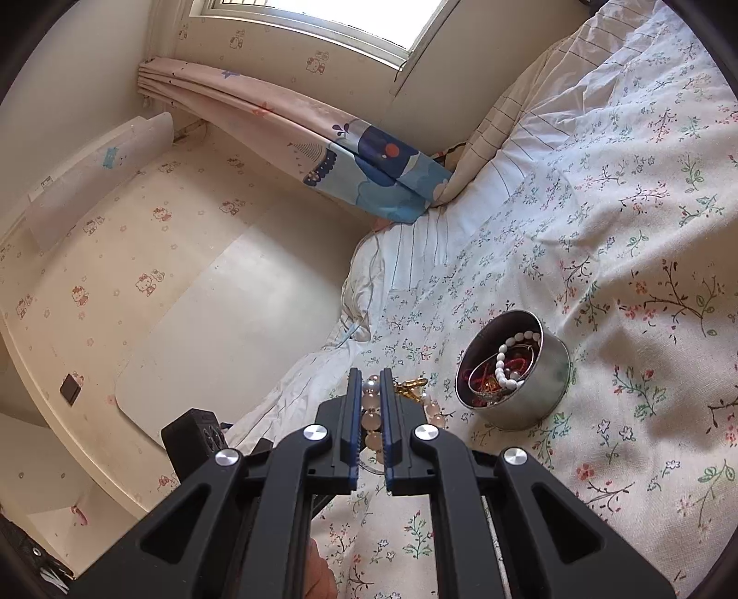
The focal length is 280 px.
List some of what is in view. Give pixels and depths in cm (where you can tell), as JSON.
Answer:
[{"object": "tin", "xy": [553, 368], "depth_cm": 18.1}, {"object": "gold charm", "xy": [410, 386]}]

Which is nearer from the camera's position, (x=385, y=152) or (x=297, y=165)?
(x=385, y=152)

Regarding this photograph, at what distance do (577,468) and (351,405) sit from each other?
15.1 centimetres

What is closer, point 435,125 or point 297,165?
point 435,125

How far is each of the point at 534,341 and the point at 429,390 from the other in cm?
16.8

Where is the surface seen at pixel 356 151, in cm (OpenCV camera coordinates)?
(-5.5, -58.8, 93.7)

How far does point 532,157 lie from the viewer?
0.455 m

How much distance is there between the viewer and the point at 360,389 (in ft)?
0.357

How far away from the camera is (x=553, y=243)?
0.249 meters

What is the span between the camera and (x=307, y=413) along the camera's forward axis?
56.2cm

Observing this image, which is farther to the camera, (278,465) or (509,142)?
(509,142)

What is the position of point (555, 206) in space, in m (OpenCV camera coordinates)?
(0.246, -0.139, 0.304)

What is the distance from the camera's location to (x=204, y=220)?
3.471 feet

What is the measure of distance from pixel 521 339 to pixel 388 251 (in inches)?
27.89

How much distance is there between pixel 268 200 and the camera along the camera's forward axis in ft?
4.119

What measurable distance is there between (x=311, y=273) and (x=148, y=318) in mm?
686

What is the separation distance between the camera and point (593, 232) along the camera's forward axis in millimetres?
191

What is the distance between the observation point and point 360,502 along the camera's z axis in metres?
0.300
